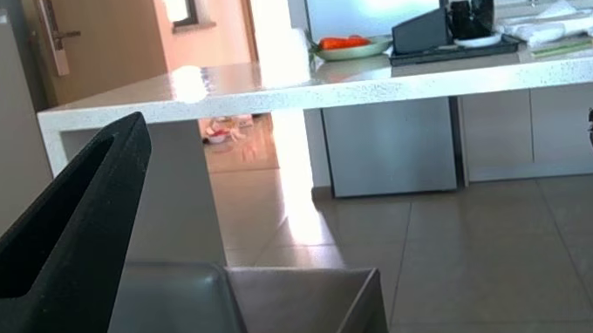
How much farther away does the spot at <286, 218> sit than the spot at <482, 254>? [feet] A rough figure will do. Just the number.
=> 2
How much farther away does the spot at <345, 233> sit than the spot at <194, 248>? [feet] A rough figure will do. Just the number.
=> 3
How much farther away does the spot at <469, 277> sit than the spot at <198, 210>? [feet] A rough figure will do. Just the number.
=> 1
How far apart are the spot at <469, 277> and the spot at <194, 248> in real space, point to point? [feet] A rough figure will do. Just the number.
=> 3
